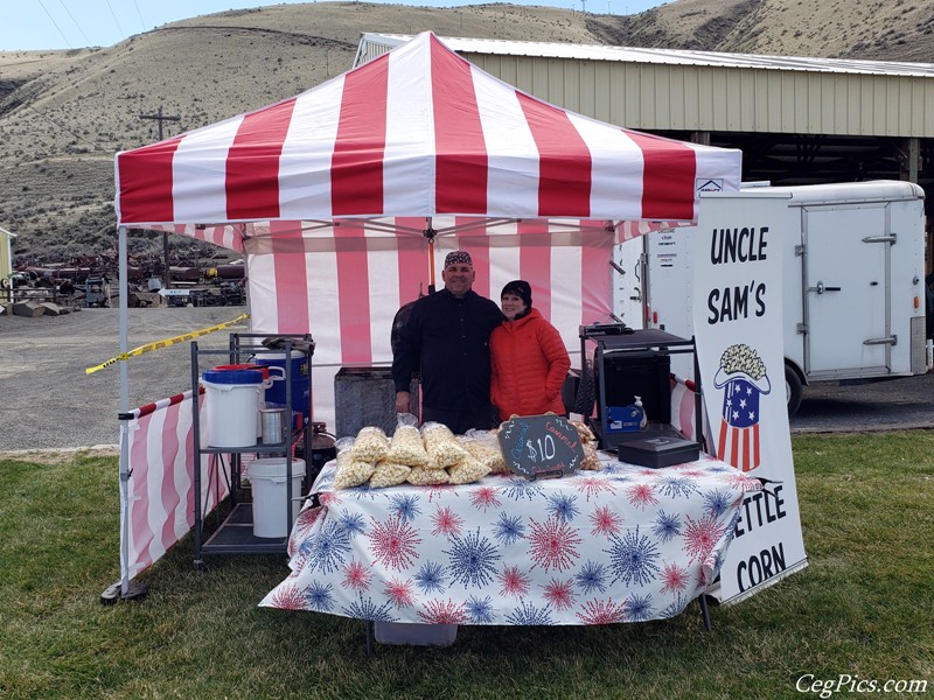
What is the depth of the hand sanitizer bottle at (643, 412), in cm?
427.7
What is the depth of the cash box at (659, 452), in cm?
385.2
